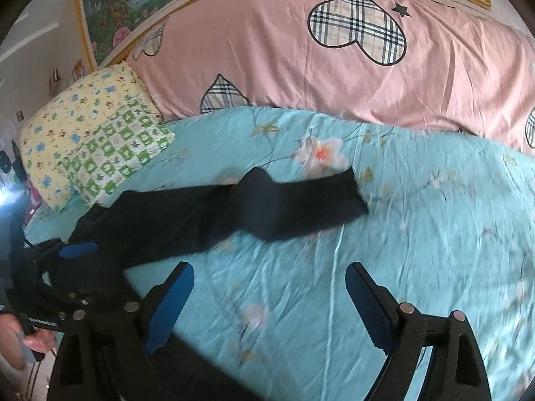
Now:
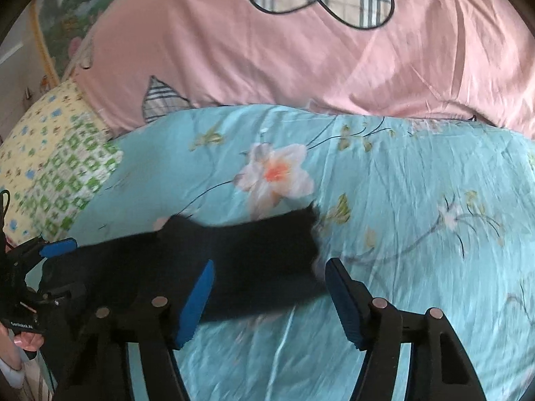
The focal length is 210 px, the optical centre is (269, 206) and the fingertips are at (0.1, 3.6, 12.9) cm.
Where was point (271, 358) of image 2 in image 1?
[332, 255]
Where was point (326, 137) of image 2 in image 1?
[355, 135]
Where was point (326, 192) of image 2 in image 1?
[357, 165]
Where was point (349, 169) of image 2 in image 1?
[371, 154]
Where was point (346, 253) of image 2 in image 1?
[372, 196]
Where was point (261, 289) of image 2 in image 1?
[320, 214]
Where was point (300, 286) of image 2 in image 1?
[347, 210]
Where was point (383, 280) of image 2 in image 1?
[396, 208]
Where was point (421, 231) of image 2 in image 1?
[417, 187]
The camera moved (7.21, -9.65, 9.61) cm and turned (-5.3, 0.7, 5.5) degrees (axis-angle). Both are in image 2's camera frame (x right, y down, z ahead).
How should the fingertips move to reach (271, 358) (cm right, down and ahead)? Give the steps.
Same point in image 1: (332, 255)
Lens distortion: too large to triangulate
Estimated depth ≈ 13.9 cm
Right of the camera ≈ 0.2 cm
Down from the camera ≈ 12.4 cm
Offset = (right, down, depth) − fingertips = (0.2, 12.4, 13.9) − (0.1, 3.6, 12.9) = (0.1, 8.8, 1.0) cm
Between the fingers? no
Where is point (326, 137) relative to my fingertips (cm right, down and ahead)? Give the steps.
Same point in image 1: (355, 135)
Lens distortion: too large to triangulate
Estimated depth ≈ 25.8 cm
Right of the camera ≈ 7.6 cm
Down from the camera ≈ -9.1 cm
Offset = (right, down, depth) − fingertips = (7.6, -9.1, 25.8) − (0.1, 3.6, 12.9) = (7.5, -12.7, 12.9) cm
Between the fingers? no
